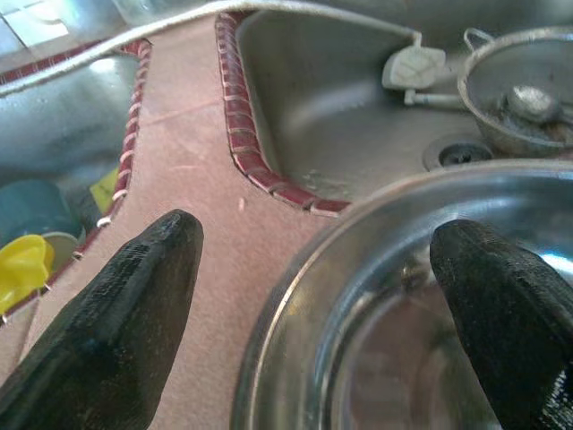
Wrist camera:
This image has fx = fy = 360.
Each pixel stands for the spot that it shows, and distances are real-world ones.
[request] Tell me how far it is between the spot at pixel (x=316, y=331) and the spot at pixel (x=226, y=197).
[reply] 8.7 cm
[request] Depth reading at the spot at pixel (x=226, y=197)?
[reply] 17.8 cm
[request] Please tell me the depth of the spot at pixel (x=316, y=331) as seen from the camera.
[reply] 11.3 cm
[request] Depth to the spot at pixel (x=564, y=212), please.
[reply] 11.5 cm
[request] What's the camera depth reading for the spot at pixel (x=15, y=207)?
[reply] 37.9 cm
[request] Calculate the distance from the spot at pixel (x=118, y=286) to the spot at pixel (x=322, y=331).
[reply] 7.0 cm
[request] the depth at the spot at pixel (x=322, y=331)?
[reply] 11.4 cm
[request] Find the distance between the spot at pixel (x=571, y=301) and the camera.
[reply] 6.1 cm
